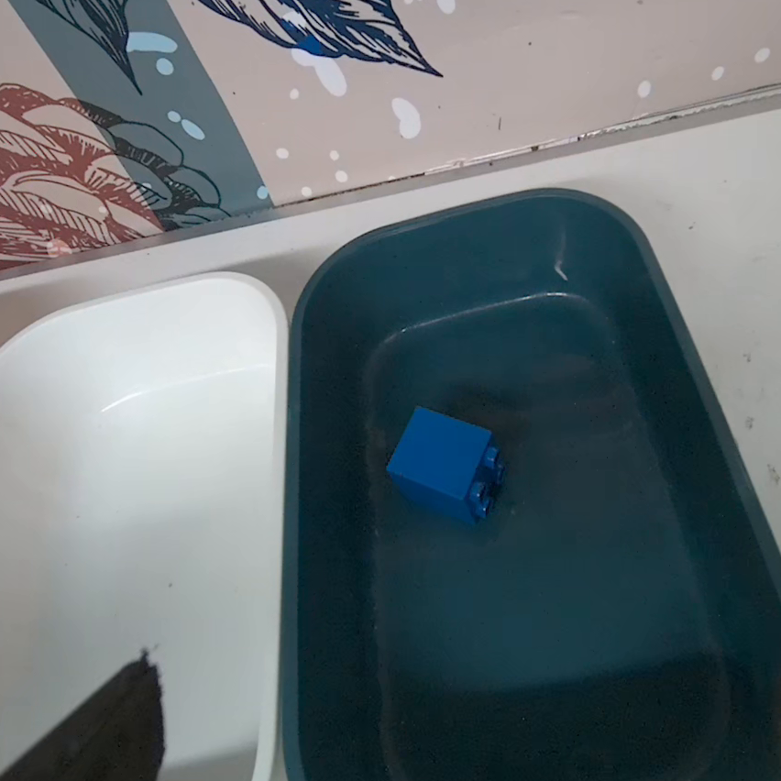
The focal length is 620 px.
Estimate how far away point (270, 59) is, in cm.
38.7
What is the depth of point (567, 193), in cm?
29.4
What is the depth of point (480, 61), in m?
0.400
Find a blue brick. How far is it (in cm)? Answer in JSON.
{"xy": [446, 468], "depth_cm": 26.2}
